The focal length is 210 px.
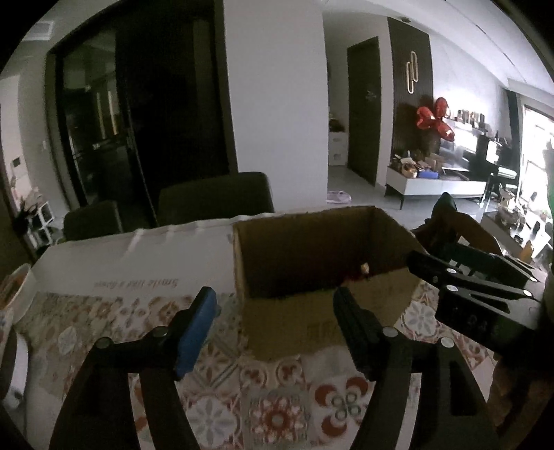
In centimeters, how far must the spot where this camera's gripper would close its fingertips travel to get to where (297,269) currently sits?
23.6

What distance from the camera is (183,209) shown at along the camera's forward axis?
2.047ft

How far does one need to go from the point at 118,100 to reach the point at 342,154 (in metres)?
3.193

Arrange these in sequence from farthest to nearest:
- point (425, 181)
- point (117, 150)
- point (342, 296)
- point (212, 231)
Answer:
point (425, 181) > point (117, 150) > point (212, 231) > point (342, 296)

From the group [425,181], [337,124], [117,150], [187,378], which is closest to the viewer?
[187,378]

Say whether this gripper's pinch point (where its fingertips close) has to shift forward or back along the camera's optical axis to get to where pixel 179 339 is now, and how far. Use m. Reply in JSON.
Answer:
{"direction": "back", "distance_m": 0.057}

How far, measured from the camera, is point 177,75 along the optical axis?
1.009m

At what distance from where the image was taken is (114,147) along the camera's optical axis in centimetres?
113.4

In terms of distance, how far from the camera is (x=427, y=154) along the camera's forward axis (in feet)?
6.454

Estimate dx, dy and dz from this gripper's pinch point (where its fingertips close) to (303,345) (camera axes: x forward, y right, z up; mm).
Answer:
(122, 39, -111)

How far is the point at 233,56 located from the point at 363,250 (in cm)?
122.6

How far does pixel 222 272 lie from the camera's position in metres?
0.432

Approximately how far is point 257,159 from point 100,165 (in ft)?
4.115

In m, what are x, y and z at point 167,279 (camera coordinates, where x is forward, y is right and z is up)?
(0.421, -0.237, -0.096)

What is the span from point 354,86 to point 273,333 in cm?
347.2

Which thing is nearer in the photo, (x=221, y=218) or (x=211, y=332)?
(x=211, y=332)

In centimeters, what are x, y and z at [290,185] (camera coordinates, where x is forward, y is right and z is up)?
(140.4, 10.6, 33.6)

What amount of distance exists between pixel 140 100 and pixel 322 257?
152.8 cm

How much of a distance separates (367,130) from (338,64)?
1436 mm

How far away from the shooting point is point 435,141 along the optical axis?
5.921 ft

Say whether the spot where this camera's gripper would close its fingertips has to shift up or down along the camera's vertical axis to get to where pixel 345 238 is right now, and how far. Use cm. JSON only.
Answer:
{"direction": "up", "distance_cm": 3.0}

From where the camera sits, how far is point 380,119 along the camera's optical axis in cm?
213.3

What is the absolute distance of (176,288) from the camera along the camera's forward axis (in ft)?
1.305

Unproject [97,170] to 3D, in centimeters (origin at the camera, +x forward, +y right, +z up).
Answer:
(119.8, -140.6, 51.4)

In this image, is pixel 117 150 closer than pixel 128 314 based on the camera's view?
No

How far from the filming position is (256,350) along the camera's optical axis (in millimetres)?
242
